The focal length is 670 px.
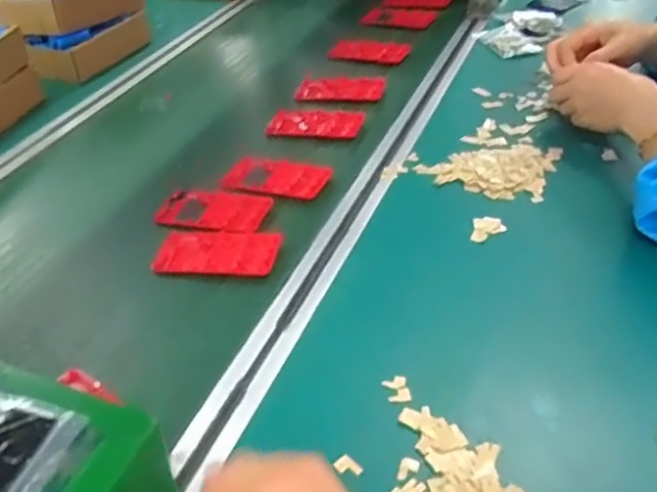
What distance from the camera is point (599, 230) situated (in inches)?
27.16

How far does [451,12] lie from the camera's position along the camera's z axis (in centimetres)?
116.1

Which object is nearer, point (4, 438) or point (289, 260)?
point (4, 438)

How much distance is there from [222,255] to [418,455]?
0.911 ft

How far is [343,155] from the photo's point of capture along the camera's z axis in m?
0.805

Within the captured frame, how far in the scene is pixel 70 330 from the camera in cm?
59.7

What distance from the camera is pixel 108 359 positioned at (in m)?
0.584

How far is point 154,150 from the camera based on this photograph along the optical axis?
85.8cm

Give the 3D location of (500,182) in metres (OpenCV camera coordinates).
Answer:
(0.188, -0.070, 0.747)

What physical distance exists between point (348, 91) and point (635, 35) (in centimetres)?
36.8

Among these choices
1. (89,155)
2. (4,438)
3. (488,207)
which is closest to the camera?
(4,438)

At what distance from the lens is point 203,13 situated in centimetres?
118.9

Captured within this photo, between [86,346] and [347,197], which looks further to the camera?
[347,197]

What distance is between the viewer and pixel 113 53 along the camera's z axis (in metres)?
1.037

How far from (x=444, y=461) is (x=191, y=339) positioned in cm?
24.4

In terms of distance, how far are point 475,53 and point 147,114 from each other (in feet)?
1.627

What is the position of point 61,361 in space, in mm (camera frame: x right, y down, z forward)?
(-230, 99, 571)

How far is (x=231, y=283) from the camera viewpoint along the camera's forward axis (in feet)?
2.089

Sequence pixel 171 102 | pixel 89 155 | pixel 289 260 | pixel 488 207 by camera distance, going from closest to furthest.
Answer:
pixel 289 260
pixel 488 207
pixel 89 155
pixel 171 102

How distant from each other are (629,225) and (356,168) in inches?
11.35

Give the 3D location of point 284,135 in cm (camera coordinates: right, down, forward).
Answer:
(-5.6, -14.1, 85.4)

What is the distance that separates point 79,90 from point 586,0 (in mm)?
918

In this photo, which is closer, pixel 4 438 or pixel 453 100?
pixel 4 438
